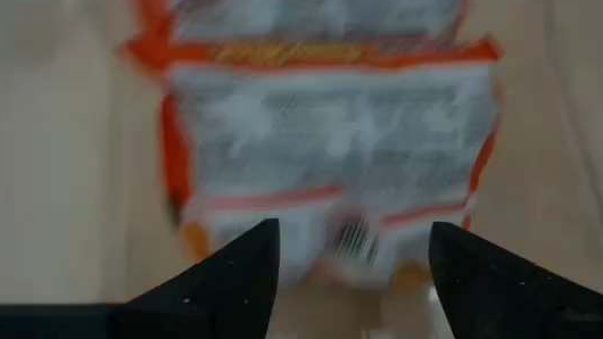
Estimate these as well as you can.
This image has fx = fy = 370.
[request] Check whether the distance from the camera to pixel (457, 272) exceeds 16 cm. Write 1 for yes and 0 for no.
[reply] 0
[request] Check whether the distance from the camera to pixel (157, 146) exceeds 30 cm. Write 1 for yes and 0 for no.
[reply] 0
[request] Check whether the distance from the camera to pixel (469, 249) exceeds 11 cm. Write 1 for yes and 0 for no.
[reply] 0
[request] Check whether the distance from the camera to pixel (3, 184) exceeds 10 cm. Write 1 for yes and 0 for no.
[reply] 1
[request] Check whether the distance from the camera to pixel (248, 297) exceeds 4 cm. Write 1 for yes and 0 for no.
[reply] 1
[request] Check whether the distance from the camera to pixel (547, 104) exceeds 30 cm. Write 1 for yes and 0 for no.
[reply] 0
